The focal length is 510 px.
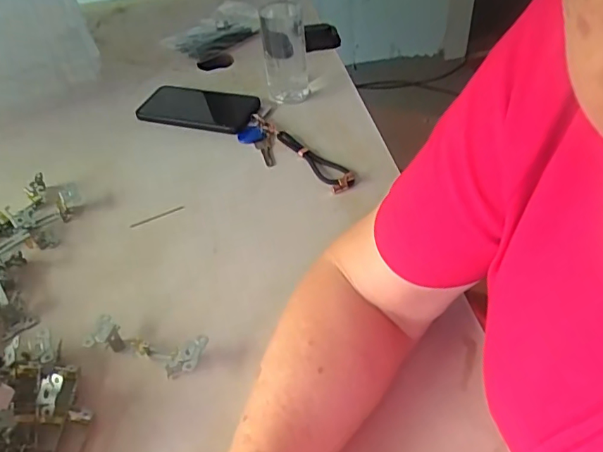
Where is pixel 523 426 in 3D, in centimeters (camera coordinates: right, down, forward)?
(12.1, 10.9, 27.8)

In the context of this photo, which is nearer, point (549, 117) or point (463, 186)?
point (549, 117)

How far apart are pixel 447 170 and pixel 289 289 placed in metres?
0.23

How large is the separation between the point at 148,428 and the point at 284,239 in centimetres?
21.8

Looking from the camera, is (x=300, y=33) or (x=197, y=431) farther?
(x=300, y=33)

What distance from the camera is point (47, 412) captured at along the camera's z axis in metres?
0.40

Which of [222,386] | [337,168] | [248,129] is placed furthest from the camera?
[248,129]

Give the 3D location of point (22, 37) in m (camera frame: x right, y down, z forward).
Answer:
(-0.355, -0.240, 0.648)

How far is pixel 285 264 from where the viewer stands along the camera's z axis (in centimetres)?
51.3

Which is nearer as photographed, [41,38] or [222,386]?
[222,386]

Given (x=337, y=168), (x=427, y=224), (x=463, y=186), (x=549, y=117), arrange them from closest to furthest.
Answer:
(x=549, y=117)
(x=463, y=186)
(x=427, y=224)
(x=337, y=168)

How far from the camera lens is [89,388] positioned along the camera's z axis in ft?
1.42

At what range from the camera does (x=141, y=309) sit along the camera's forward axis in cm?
47.9

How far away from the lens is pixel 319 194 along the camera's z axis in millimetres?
577

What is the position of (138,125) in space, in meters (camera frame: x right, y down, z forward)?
(-0.228, -0.141, 0.714)

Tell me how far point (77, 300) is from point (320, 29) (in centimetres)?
55.7

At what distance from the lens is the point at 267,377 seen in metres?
0.36

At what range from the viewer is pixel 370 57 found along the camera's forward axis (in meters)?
2.19

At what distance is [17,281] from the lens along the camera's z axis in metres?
0.53

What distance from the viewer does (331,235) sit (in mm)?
532

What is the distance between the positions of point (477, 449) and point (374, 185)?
11.73 inches

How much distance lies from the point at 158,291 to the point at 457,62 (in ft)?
6.70

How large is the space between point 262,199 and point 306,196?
0.165 ft
